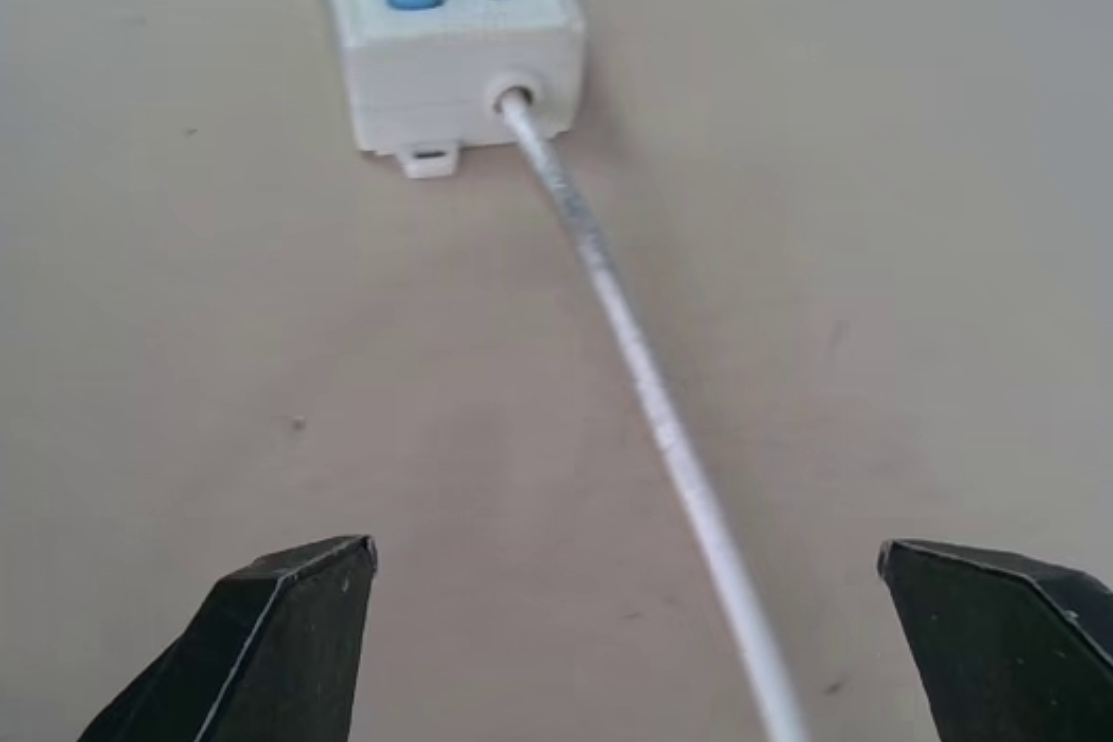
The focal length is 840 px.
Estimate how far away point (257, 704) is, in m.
0.067
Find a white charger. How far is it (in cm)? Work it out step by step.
Location: (435, 47)
Edge pixels: (344, 76), (581, 76)
Apparent size = 581 - 344 = 237 px
True size ~ 5.5 cm
Depth = focal length * true size / apparent size = 840 * 5.5 / 237 = 19.5 cm
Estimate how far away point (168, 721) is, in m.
0.061
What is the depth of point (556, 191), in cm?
20.3
